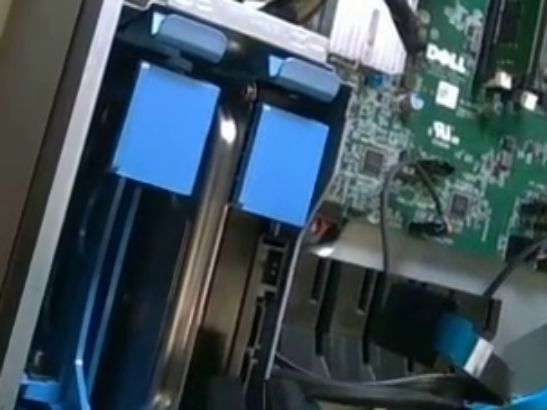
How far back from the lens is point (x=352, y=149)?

35.4 cm.

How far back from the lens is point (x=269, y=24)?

17.3 cm.

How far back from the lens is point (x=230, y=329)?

18.0 cm.

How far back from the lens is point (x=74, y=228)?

18.7 cm.

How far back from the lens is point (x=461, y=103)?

38.5 cm.

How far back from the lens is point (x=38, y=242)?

13.7 cm.

